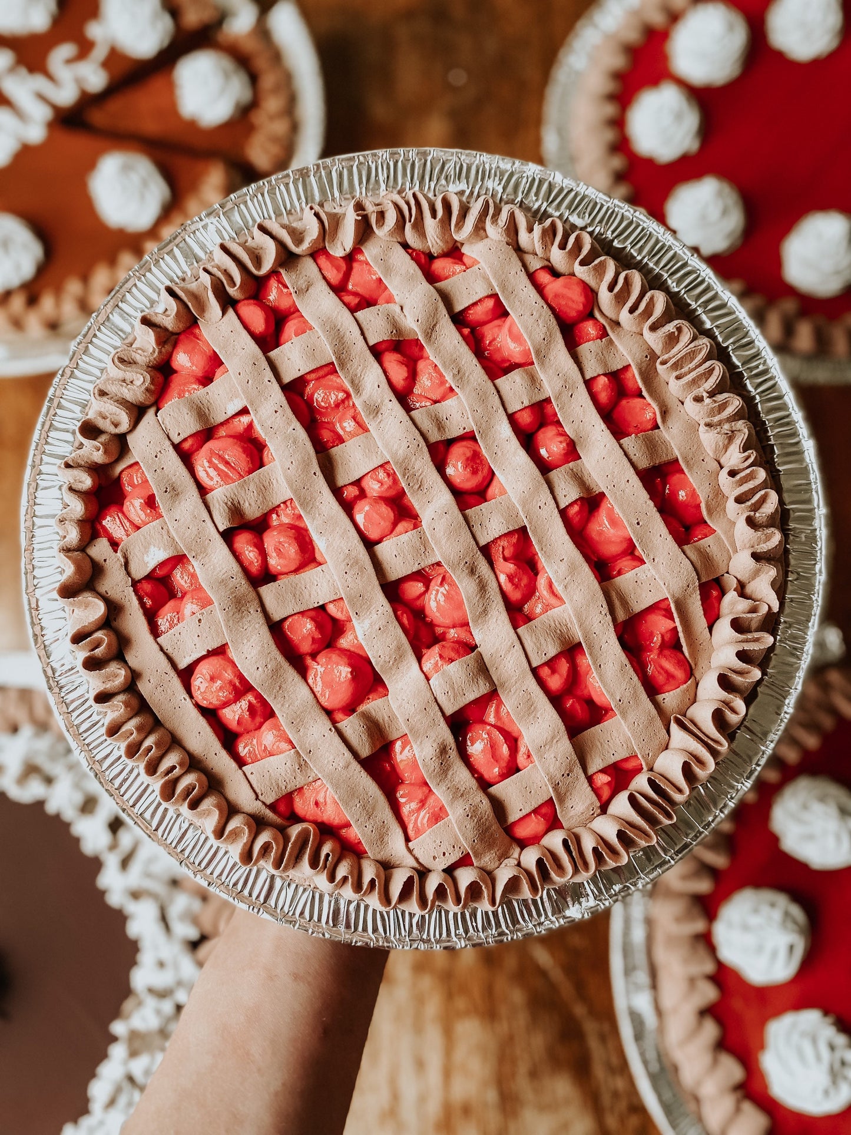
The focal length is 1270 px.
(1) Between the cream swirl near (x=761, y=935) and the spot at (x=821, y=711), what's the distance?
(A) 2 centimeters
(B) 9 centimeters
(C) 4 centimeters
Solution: (B)
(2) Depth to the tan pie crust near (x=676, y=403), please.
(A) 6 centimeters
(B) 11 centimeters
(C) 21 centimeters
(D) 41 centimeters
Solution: (D)
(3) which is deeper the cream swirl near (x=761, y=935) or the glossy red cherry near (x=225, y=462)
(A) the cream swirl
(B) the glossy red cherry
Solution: (A)
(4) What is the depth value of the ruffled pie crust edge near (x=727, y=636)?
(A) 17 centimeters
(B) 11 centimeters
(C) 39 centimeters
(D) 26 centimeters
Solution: (C)
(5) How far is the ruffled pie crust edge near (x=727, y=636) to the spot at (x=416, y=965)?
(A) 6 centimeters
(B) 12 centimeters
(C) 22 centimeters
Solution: (C)
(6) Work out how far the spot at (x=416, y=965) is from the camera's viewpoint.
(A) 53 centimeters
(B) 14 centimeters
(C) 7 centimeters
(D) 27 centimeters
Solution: (A)
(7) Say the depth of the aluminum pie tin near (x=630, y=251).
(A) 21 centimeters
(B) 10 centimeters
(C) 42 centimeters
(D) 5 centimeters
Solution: (C)
